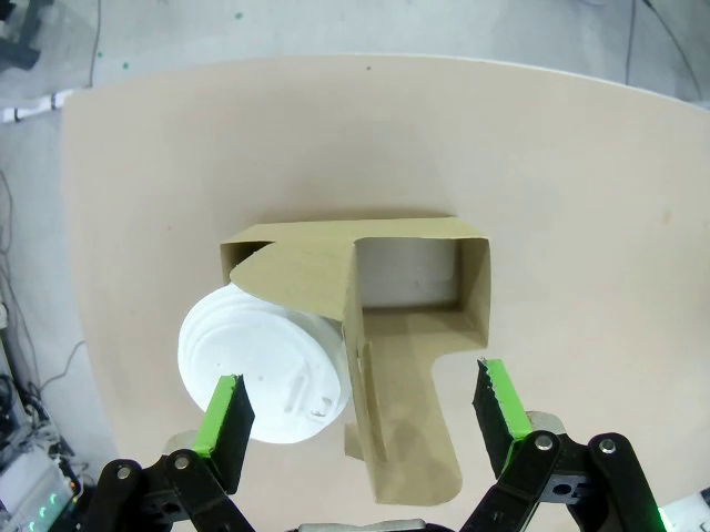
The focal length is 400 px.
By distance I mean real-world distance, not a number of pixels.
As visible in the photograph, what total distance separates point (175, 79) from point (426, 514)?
1.793 ft

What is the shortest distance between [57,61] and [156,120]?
1414 millimetres

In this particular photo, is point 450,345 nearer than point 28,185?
Yes

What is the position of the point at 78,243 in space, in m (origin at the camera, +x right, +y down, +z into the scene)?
(-0.287, -0.030, 0.348)

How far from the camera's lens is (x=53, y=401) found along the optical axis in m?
1.444

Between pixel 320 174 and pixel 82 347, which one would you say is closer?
pixel 320 174

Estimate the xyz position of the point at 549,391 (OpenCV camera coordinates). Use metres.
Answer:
(0.208, 0.128, 0.382)

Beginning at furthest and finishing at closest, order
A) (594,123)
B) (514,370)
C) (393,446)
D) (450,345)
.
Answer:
(514,370)
(594,123)
(450,345)
(393,446)

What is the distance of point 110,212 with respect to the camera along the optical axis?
1.118 ft

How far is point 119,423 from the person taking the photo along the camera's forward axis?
40.0cm

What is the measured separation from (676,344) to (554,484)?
443 millimetres

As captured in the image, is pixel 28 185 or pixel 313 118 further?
pixel 28 185

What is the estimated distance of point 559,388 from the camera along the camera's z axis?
0.382 m

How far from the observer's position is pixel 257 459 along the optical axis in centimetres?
40.5

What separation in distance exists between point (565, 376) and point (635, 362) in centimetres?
9.9

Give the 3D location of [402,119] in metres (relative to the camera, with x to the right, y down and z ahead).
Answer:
(0.040, -0.129, 0.322)

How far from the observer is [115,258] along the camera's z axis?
0.352 metres

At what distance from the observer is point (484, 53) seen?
3.526 ft

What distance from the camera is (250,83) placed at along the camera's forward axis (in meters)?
0.314

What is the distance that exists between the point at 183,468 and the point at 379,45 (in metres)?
1.243

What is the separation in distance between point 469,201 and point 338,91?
0.147m

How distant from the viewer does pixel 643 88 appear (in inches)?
41.99

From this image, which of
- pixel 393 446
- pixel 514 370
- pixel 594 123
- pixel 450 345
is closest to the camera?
pixel 393 446
